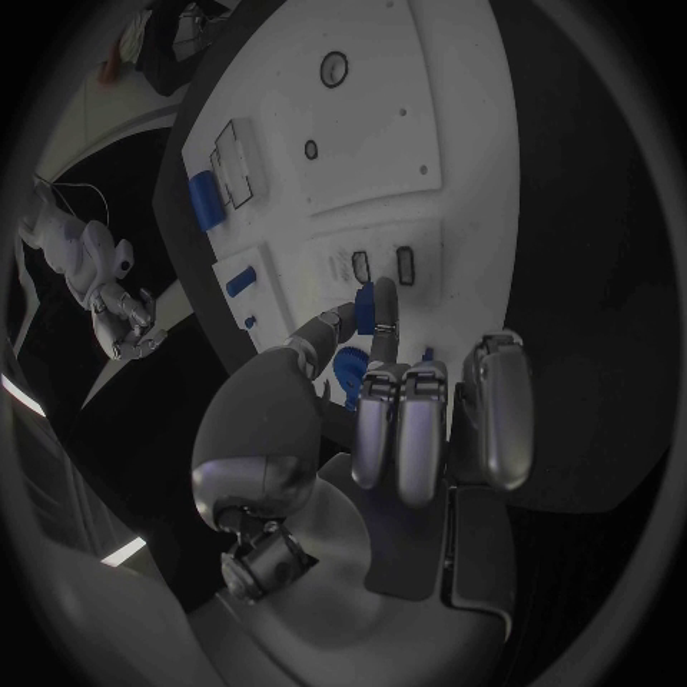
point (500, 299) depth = 11.4 cm
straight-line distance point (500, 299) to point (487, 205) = 5.5 cm
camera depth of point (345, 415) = 33.0 cm
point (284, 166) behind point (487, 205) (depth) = 5.2 cm
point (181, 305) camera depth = 110.9 cm
